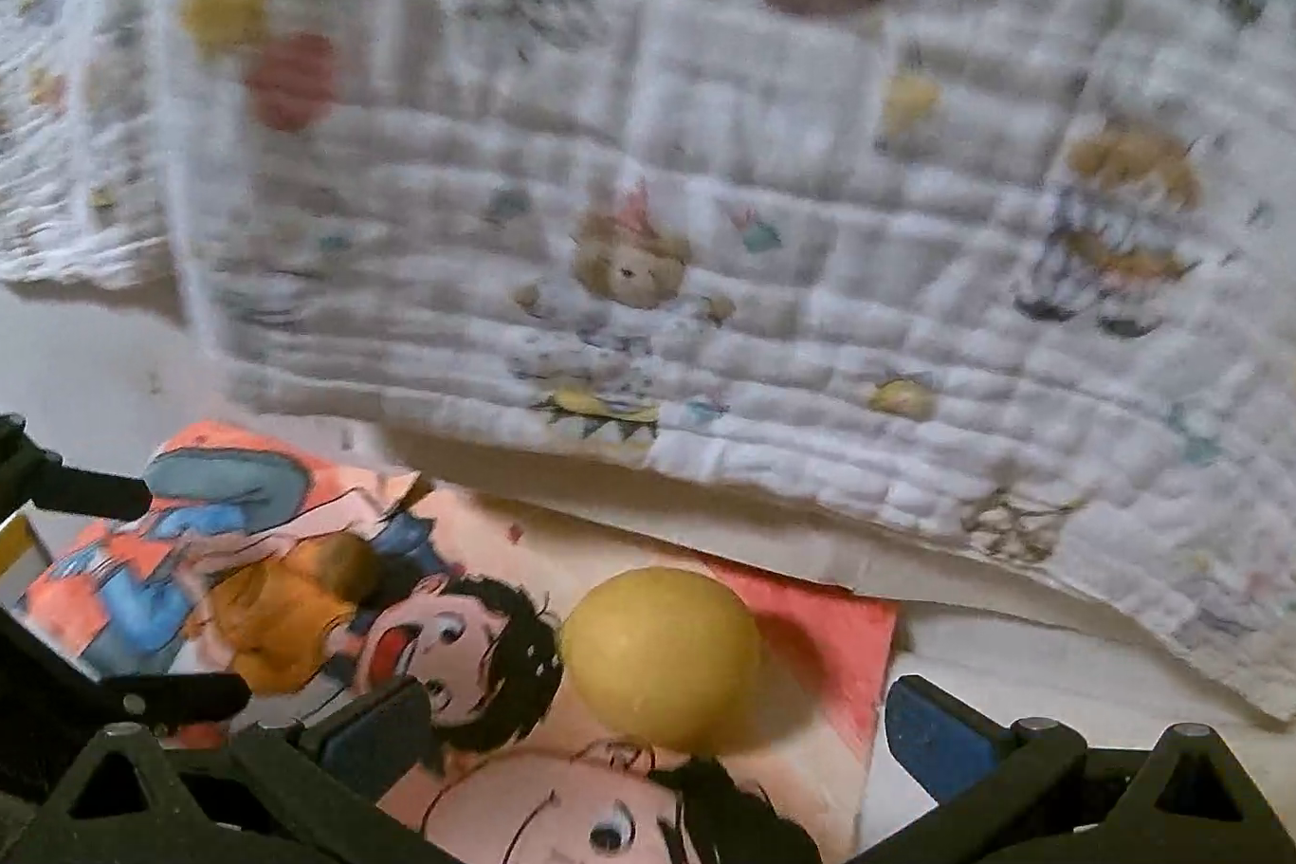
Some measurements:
Which has the lower depth value, the small brownish fruit at <343, 565> or the yellow fruit at <662, 652>? -> the yellow fruit
What's the yellow fruit at <662, 652>'s width (centimeters)? A rough figure will do. -> 6 cm
Measure the straight-line distance from the yellow fruit at <662, 652> to the small brownish fruit at <343, 565>. (Unit: centimeters) A rough figure will do. -> 13 cm
